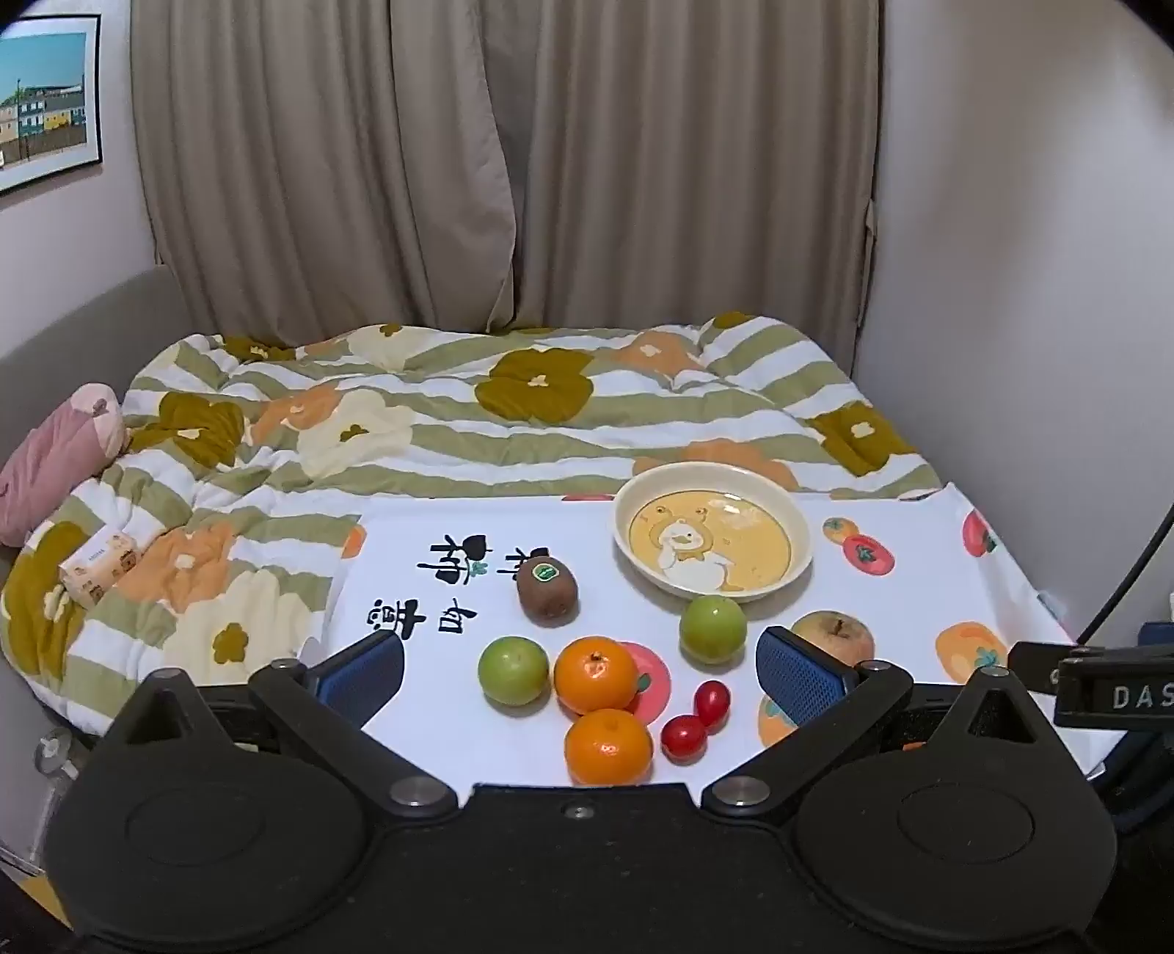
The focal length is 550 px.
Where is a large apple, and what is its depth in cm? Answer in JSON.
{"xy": [836, 636], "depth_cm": 36.6}
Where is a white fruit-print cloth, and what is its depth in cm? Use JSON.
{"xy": [440, 703], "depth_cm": 39.7}
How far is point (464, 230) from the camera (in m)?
1.211
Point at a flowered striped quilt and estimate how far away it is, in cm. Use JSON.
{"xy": [456, 418], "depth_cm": 108.6}
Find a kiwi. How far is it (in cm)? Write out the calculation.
Position in the image: (546, 588)
Opposite edges: (547, 556), (547, 621)
Apparent span = 621 - 556 = 65 px
Physical span ≈ 5.5 cm
Distance = focal length · physical span / apparent span = 550 · 5.5 / 65 = 46.5 cm
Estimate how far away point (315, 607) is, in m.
0.717
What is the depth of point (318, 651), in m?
0.408
